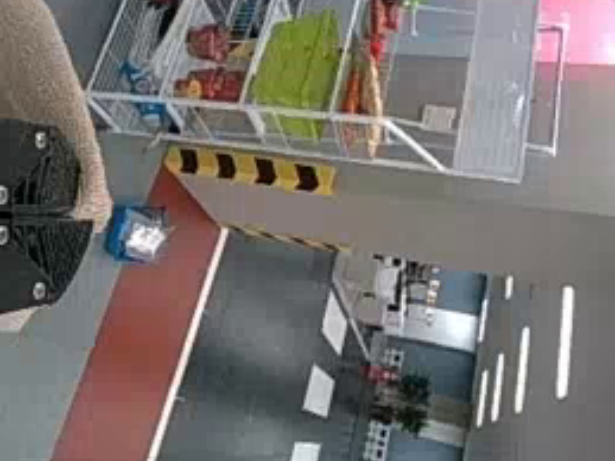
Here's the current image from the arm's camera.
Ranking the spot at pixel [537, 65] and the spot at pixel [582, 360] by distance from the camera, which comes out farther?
The spot at pixel [582, 360].
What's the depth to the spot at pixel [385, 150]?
2.19 m.
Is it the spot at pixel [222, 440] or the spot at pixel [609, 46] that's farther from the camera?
The spot at pixel [222, 440].
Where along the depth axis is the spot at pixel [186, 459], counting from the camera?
3.19 m.
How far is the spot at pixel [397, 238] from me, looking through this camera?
2.55 m.
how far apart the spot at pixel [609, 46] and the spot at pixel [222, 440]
3.35 m.
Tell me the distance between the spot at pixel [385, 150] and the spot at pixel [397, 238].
0.53 m.
